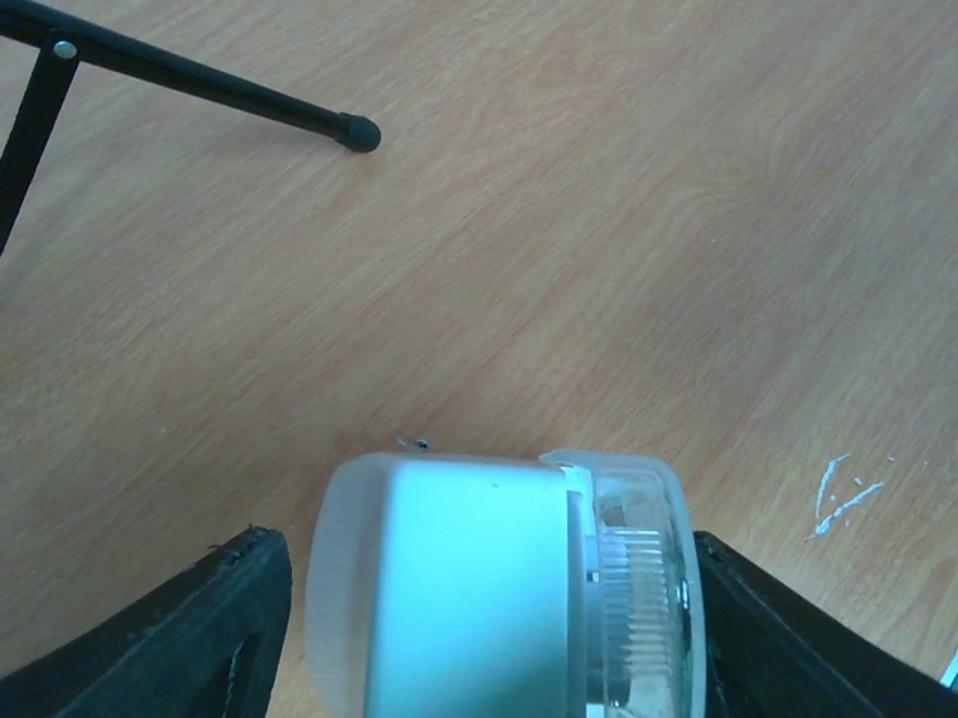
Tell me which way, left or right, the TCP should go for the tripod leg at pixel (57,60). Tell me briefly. left
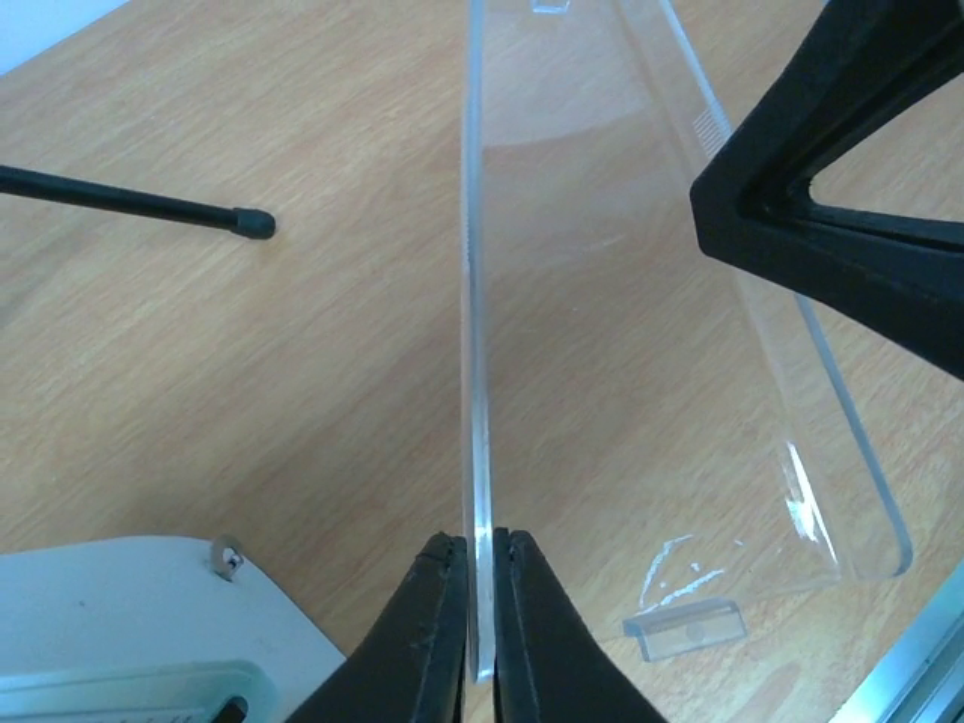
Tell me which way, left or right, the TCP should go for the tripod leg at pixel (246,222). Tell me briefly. left
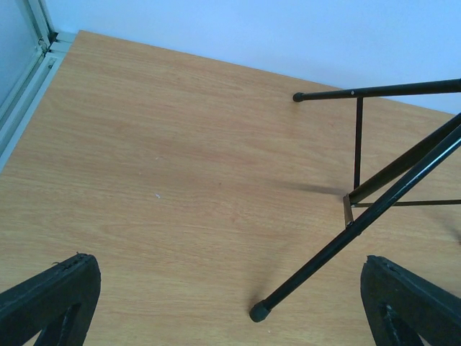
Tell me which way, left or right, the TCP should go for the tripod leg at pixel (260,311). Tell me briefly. right
